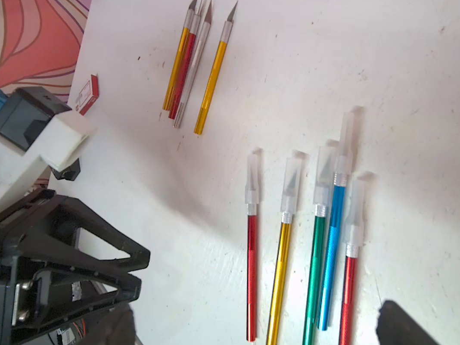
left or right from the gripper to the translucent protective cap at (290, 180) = right
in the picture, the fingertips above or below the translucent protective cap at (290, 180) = below
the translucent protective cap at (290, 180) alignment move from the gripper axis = 0.02 metres right, then 0.03 metres down
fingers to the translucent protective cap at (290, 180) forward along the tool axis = 0.13 metres
